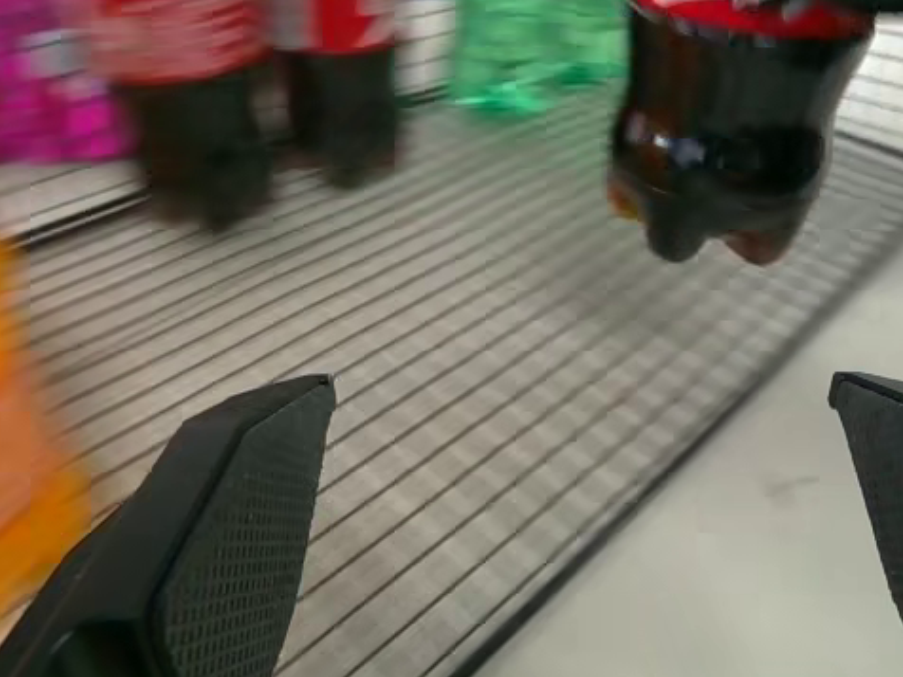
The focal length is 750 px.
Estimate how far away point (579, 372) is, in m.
0.260
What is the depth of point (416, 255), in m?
0.312
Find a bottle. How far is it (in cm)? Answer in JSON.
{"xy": [737, 82], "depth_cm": 17.6}
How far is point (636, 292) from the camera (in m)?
0.297
